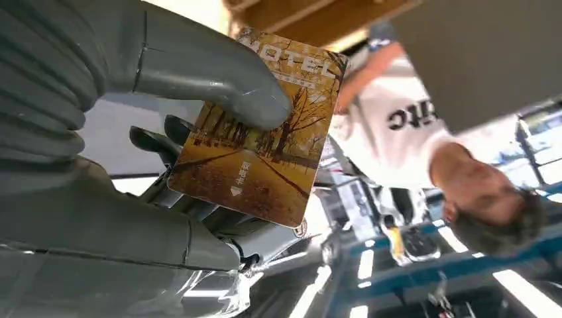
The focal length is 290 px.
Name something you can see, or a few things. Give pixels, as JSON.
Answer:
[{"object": "card", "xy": [258, 136]}]

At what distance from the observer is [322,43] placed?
244 millimetres
